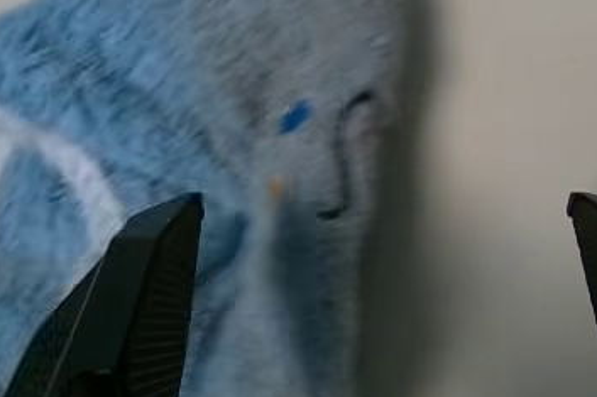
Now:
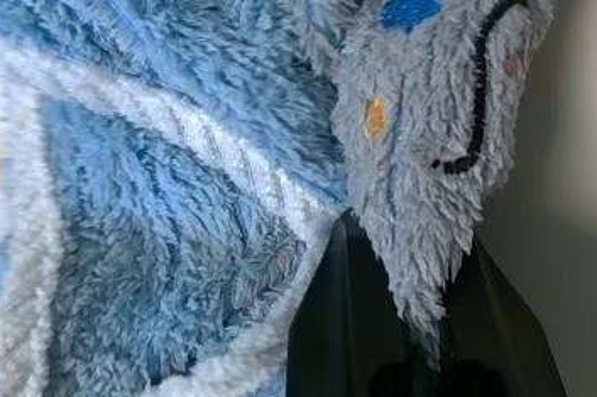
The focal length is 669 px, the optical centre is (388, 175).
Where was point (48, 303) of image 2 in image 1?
moved
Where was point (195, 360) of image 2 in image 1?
out of view
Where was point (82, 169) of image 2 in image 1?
moved
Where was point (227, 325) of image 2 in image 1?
out of view
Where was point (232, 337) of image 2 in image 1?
out of view
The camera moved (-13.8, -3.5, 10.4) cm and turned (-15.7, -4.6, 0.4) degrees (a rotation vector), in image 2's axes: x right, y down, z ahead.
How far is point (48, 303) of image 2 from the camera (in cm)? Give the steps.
In image 1: it moved, so can't triangulate
Estimated depth ≈ 11.3 cm
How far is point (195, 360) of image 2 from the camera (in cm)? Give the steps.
In image 1: out of view, so can't triangulate
Estimated depth ≈ 12.2 cm
